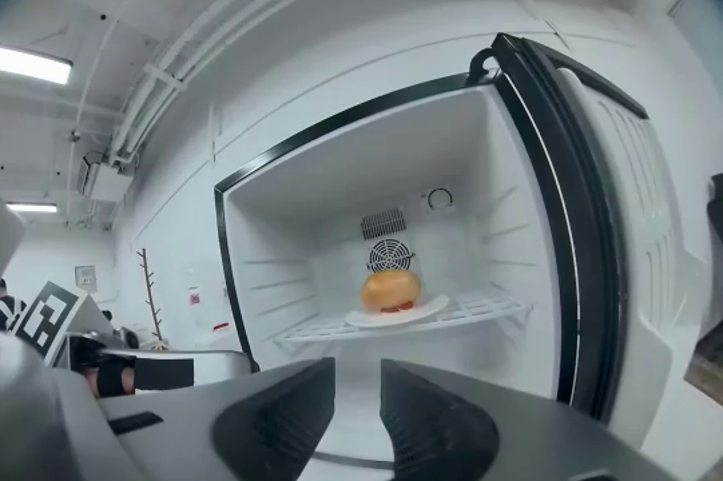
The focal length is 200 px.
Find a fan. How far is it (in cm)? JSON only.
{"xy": [390, 254], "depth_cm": 39.8}
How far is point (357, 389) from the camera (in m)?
0.387
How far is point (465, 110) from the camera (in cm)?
17.9
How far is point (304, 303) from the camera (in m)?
0.394
